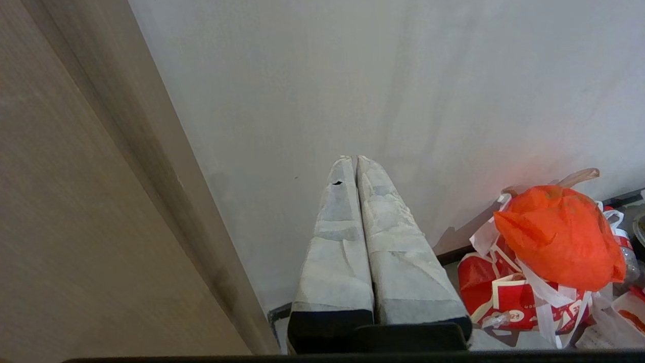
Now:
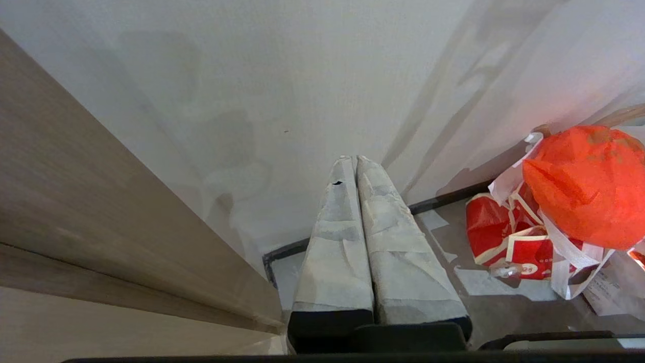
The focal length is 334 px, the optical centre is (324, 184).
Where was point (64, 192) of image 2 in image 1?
[176, 159]
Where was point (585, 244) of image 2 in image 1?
[560, 286]
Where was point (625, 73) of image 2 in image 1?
[563, 144]
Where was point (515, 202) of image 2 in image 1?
[495, 254]
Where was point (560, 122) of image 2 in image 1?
[522, 185]
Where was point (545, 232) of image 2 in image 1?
[524, 278]
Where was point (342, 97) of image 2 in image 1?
[338, 151]
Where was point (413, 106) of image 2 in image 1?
[394, 162]
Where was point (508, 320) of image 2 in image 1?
out of view
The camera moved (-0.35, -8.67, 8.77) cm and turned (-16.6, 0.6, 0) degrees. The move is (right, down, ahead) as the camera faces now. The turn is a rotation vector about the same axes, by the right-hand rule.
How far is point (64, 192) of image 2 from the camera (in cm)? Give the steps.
Same point in image 1: (176, 159)
Lens distortion: small
Corrected for the turn = (176, 159) rotated by (16.6, -0.6, 0) degrees = (162, 56)
Shift in y = 56 − 192 = -136 px
Pixels from centre = 56 − 184 = -128 px
Depth = (focal length × move down − pixels from centre × move ahead) ÷ shift = (334 × (-8.67) − (-128) × 8.77) ÷ (-136) = (-2895.78 − (-1122.56)) ÷ (-136) = -1773.22 ÷ (-136) = 13.0 cm
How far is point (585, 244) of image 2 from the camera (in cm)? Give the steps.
Same point in image 1: (560, 286)
Lens distortion: small
Corrected for the turn = (560, 286) rotated by (16.6, -0.6, 0) degrees = (545, 186)
Shift in y = 186 − 244 = -58 px
Pixels from centre = 186 − 184 = 2 px
Depth = (focal length × move down − pixels from centre × move ahead) ÷ shift = (334 × (-8.67) − 2 × 8.77) ÷ (-58) = (-2895.78 − 17.54) ÷ (-58) = -2913.32 ÷ (-58) = 50.2 cm
